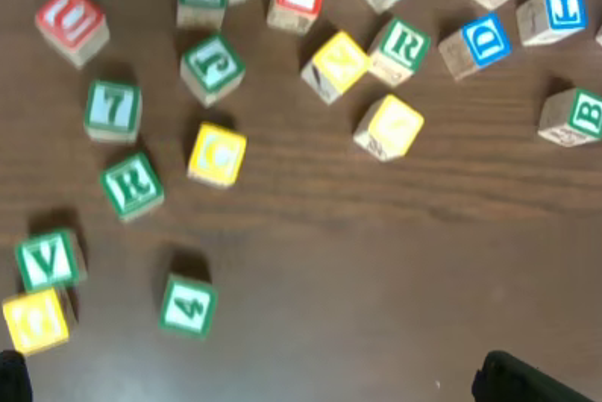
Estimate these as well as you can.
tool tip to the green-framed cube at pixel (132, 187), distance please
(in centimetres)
About 21.5 cm
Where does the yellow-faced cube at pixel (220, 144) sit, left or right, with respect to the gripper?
Left
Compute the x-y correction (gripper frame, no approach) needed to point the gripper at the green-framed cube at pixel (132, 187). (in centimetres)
Left by 6.9 cm and down by 4.8 cm
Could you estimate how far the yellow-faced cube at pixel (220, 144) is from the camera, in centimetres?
About 30.4 cm
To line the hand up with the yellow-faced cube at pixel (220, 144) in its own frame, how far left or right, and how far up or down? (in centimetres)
Left by 1.7 cm and down by 2.8 cm
